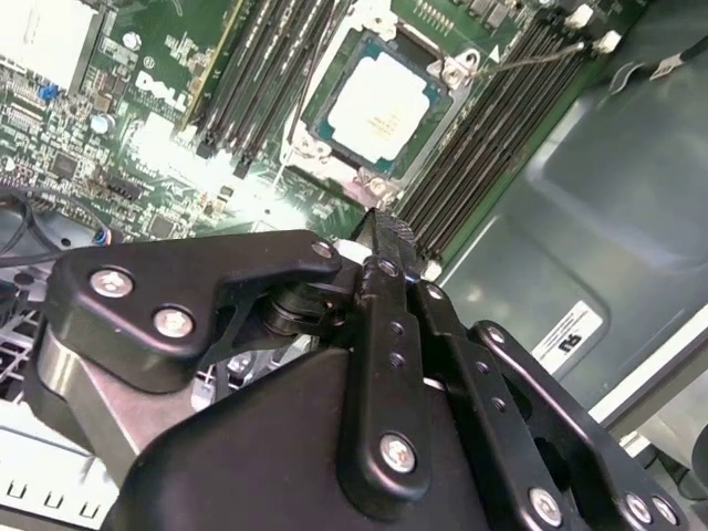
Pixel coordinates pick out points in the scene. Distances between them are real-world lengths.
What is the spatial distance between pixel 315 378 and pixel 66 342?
0.041m

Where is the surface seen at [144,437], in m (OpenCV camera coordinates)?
(-0.030, 0.026, 0.063)

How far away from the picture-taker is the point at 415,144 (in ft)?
0.810

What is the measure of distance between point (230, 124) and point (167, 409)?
0.194m

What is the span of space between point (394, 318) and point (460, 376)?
0.019m

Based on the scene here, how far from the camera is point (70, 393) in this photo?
72 millimetres

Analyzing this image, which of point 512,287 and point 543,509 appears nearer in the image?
point 543,509

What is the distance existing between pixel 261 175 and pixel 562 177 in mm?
164

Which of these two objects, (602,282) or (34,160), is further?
(34,160)

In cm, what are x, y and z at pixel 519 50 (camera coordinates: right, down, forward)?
(8.8, -11.2, 22.9)

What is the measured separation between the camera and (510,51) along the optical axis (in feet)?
0.753

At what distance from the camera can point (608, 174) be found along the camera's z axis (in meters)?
0.201

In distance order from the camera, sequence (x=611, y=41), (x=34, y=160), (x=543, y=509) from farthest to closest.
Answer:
1. (x=34, y=160)
2. (x=611, y=41)
3. (x=543, y=509)

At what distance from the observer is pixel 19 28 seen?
0.203 meters

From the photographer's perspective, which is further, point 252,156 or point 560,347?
point 252,156

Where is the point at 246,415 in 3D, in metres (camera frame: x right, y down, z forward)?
(-0.016, 0.023, 0.067)

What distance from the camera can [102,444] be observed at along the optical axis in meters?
0.067

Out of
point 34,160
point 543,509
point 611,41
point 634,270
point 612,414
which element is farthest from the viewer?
point 34,160

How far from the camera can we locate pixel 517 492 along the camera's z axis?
0.221 feet

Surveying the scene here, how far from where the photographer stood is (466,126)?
243 millimetres

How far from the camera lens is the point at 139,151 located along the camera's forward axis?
23.9cm

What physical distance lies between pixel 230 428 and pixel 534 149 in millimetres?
244

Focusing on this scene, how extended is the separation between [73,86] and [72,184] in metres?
0.054
